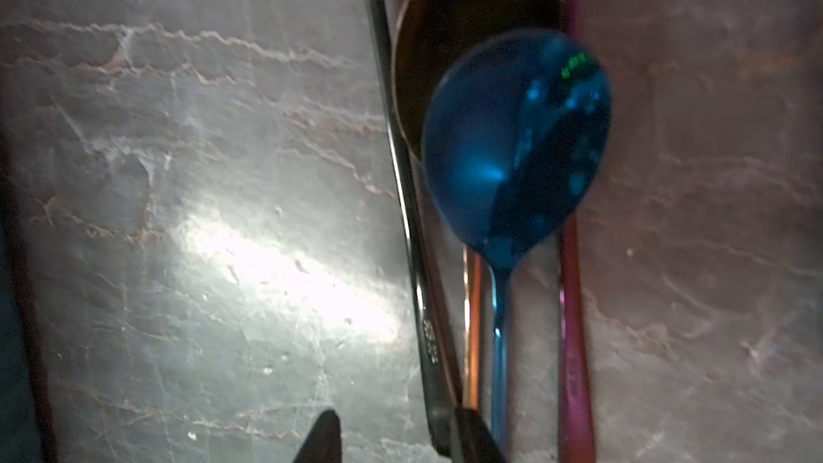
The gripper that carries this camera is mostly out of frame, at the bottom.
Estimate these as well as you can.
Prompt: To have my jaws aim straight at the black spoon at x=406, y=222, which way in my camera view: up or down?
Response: up

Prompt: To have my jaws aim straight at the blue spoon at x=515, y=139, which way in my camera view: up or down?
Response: up

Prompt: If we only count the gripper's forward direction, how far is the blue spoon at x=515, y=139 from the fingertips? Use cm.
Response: 1.2 centimeters

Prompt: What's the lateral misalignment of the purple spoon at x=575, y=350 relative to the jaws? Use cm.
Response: 5.3 centimeters to the right

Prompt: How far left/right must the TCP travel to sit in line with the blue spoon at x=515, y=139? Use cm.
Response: 2.2 centimeters to the right

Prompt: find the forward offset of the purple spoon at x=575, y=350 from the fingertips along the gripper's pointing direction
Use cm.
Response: 2.9 centimeters

